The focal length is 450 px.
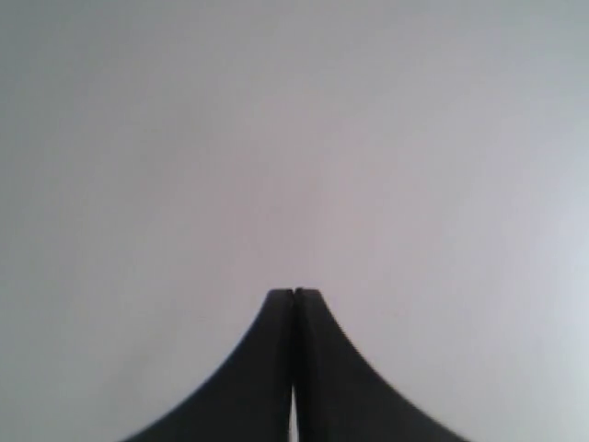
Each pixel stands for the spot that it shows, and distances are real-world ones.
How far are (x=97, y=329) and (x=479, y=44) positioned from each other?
0.745 m

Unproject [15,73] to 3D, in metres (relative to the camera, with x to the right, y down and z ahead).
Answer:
(-0.347, -0.159, 0.572)

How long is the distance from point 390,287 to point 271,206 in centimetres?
24.3

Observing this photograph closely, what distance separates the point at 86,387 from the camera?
0.588 m

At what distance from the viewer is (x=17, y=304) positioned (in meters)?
0.561

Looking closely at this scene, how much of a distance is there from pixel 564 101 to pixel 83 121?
819 mm

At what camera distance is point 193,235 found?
640 mm

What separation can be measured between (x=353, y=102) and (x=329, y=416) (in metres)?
0.696

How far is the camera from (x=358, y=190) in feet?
2.383

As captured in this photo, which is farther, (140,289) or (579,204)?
(579,204)

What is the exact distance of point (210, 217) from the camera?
2.127 feet

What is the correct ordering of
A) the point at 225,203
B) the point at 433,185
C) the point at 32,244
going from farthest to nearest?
the point at 433,185
the point at 225,203
the point at 32,244

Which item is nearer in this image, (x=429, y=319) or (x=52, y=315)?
(x=52, y=315)

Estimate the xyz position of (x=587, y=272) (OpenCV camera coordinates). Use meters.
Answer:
(0.554, 0.134, 0.860)

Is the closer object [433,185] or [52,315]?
[52,315]

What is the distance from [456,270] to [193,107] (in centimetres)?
51.1

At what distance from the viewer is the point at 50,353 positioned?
573 millimetres

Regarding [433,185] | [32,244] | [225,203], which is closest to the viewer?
[32,244]

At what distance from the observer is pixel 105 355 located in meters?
0.595

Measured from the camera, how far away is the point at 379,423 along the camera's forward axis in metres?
0.063

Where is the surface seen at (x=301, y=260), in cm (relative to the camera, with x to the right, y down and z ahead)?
(1.3, 9.1, 69.4)

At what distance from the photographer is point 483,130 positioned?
79.3cm

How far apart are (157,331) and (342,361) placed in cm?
59.0
